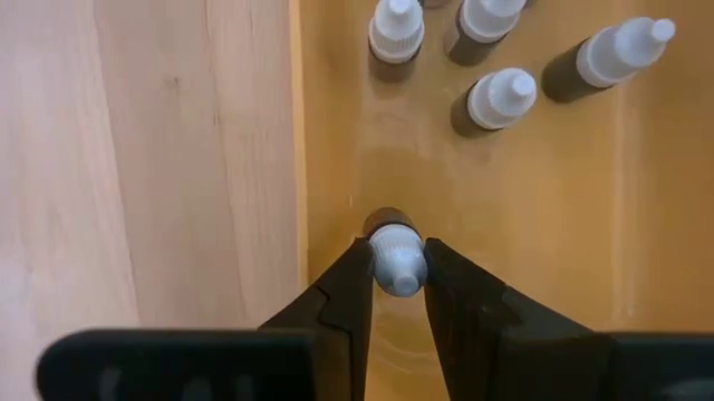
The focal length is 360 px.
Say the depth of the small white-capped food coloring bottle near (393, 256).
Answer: approx. 9.4 centimetres
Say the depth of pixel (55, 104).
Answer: approx. 15.3 centimetres
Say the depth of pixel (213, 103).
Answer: approx. 15.0 centimetres
